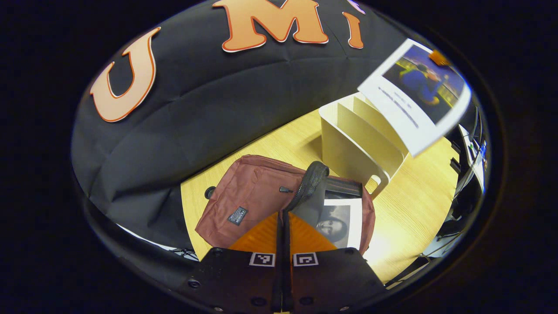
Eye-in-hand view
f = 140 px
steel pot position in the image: no steel pot visible
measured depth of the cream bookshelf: 25.9 centimetres
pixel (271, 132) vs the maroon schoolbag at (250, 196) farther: pixel (271, 132)
